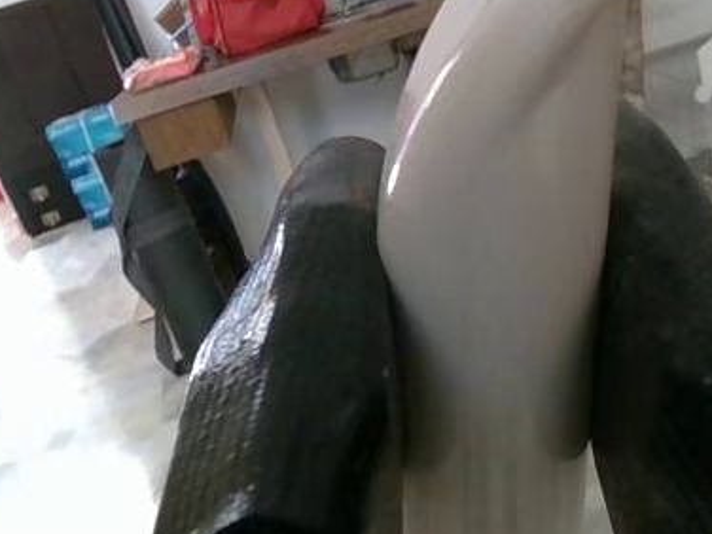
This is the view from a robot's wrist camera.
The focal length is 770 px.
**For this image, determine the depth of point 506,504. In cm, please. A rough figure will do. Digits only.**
8

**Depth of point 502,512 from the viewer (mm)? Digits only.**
81

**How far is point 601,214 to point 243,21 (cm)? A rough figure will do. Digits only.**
113

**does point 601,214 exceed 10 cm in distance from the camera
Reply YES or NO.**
NO

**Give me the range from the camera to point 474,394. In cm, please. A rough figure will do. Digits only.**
7

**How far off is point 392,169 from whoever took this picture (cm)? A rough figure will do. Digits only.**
6

